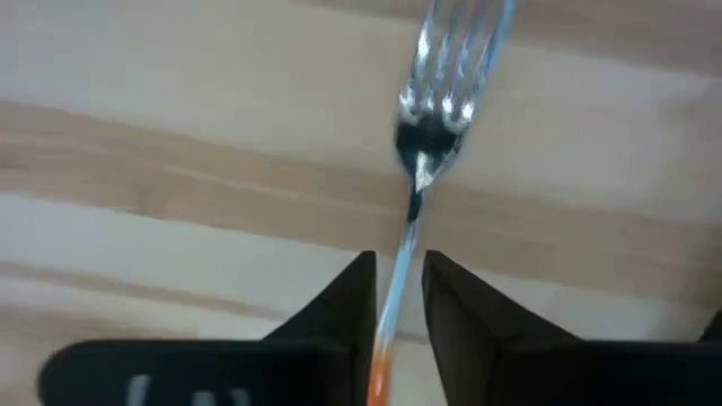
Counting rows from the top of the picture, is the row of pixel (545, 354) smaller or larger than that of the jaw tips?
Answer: larger
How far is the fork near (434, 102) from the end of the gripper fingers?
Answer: 5.9 cm
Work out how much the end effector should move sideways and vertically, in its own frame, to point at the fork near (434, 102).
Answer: right: 1.3 cm, up: 4.5 cm
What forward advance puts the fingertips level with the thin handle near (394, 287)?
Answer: 4.1 cm
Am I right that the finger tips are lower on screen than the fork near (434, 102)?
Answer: yes
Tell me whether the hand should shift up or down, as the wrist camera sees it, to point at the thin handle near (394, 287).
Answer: down
